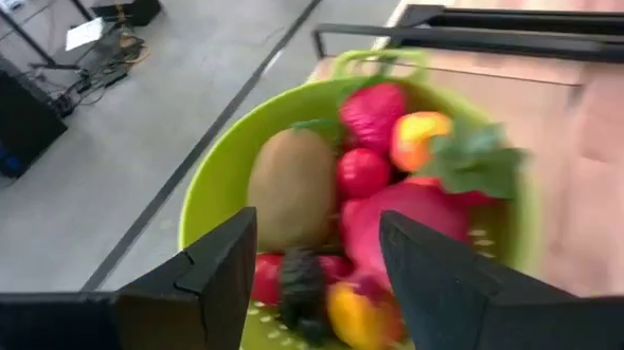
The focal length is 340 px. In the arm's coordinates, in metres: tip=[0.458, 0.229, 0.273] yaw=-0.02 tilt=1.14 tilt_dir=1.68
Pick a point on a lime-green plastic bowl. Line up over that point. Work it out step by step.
Lime-green plastic bowl: pixel (504, 240)
Spot straight below the gripper: (341, 278)
Offset right in the image ~ 0.064 m
Offset up in the image ~ 0.007 m
Image right, in the arm's axes = (cos(yaw), sin(yaw)) = (cos(-0.02), sin(-0.02)) = (1.000, -0.020)
Image up, in the arm's axes = (-sin(yaw), cos(yaw)) = (0.020, 1.000)
Move = offset right * image right + offset up * image up = 0.064 * (1.000, -0.020) + 0.007 * (0.020, 1.000) = (0.064, 0.006) m
Target = tip + move = (0.458, 0.229) + (0.064, 0.006) = (0.522, 0.235) m
Distance to move = sqrt(0.064**2 + 0.006**2) = 0.064 m
Lined up already (within 0.02 m)? 0.064 >= 0.02, so no
